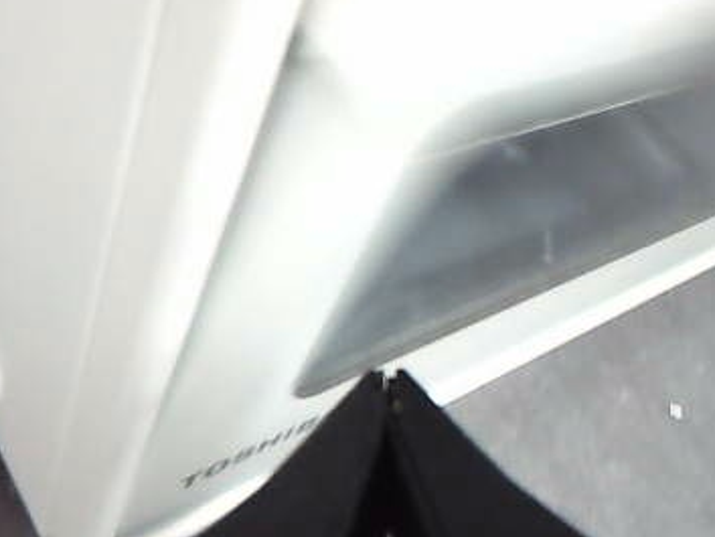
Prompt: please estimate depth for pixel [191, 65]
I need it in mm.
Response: approximately 94 millimetres

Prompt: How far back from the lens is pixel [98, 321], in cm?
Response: approximately 13.6 centimetres

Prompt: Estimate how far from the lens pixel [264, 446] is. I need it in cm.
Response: approximately 20.5 centimetres

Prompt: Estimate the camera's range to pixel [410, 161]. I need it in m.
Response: approximately 0.131 metres

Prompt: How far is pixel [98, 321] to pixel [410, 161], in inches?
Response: approximately 2.0 inches

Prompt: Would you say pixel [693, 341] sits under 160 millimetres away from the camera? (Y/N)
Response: N

